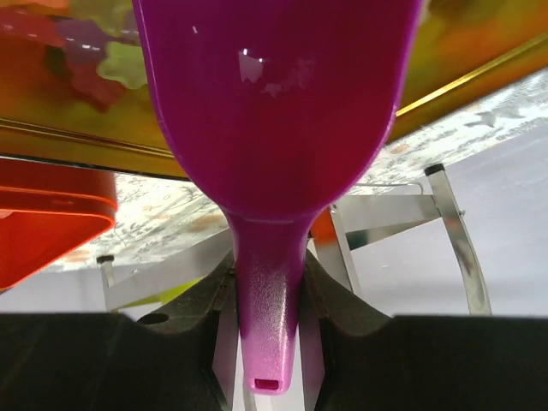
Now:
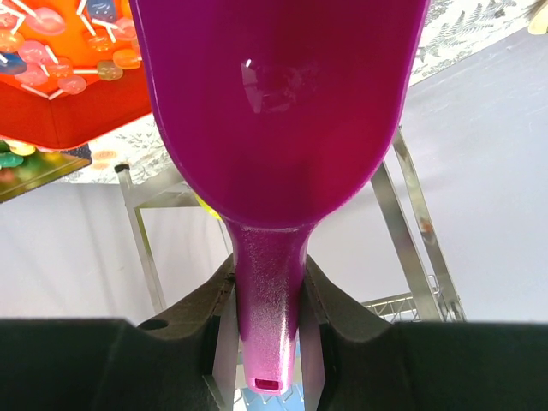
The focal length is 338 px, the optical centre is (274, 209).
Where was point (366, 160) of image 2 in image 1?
moved
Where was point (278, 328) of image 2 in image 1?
moved
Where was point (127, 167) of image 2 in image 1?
[109, 258]
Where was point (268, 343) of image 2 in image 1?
moved
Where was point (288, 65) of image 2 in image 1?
moved
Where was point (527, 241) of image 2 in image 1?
out of view
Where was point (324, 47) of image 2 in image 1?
moved
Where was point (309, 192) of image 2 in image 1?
moved
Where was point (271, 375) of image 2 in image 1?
moved
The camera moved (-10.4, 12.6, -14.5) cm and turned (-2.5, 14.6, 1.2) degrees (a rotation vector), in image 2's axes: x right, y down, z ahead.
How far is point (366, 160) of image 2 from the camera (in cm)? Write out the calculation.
Match in image 1: it moved, so can't triangulate
Depth ≈ 8.0 cm
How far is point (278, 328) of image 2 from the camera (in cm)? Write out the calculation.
Match in image 1: it moved, so can't triangulate
Depth ≈ 11.3 cm
